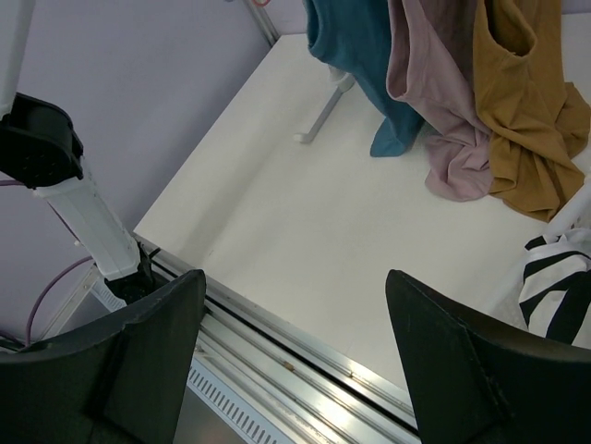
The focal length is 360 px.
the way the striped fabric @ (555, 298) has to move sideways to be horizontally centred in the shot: left.
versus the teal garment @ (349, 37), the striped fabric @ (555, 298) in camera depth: closer
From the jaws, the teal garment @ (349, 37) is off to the right as seen in the photo.
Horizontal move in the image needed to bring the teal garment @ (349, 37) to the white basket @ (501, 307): right.
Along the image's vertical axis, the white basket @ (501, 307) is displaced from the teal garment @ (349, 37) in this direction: down.
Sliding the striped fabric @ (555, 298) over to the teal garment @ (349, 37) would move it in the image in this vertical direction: up.
